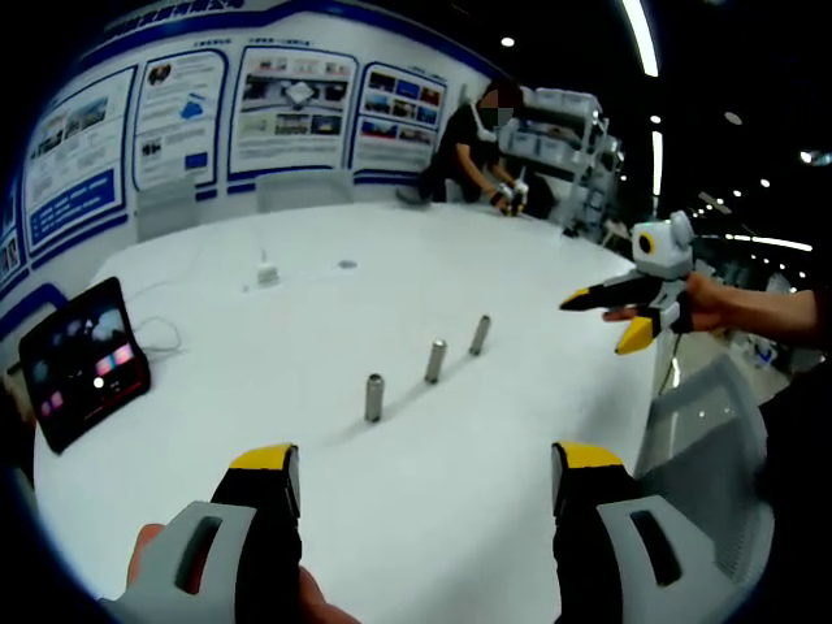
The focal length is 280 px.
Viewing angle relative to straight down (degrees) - 58°
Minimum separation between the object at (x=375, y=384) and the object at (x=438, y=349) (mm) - 73 mm
